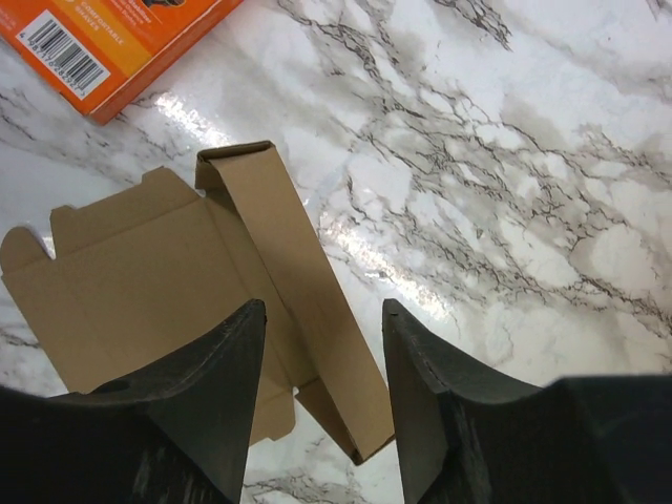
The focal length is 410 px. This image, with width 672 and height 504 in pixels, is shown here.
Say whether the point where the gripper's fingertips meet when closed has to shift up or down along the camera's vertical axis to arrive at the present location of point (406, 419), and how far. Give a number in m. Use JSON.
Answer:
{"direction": "down", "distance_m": 0.018}

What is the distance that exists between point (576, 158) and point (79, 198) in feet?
1.003

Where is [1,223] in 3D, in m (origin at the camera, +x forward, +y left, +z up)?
(0.203, 0.168, 0.015)

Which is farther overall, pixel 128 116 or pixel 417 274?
pixel 417 274

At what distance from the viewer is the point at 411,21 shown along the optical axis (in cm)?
24.2

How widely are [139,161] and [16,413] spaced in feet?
0.658

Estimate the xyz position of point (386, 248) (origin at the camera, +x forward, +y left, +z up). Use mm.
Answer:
(252, -29, 4)

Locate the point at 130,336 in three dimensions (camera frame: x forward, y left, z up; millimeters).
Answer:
(221, 113, -44)

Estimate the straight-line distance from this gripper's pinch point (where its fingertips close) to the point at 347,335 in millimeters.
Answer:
20

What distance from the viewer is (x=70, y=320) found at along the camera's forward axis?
0.214 meters

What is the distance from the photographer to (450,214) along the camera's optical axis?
0.260 metres

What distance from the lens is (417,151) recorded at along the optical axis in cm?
25.1

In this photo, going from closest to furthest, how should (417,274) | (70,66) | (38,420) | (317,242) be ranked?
(38,420), (317,242), (70,66), (417,274)

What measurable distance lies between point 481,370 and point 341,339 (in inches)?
3.27

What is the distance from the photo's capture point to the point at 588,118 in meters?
0.277

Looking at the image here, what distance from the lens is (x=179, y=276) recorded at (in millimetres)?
225

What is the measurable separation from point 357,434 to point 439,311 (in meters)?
0.124

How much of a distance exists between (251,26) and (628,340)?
33.4cm

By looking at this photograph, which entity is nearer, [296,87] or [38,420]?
[38,420]

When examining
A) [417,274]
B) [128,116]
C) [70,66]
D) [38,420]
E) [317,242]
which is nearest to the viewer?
[38,420]

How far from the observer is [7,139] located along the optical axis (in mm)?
200

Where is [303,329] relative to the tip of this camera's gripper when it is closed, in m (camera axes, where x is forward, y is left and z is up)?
(0.004, 0.007, -0.008)

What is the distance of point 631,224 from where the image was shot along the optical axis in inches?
11.59

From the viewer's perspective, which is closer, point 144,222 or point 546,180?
point 144,222

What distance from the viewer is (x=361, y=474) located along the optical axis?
263 millimetres

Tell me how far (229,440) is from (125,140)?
17.5 centimetres

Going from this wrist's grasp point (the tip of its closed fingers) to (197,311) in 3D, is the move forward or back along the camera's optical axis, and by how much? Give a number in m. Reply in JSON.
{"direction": "forward", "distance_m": 0.079}
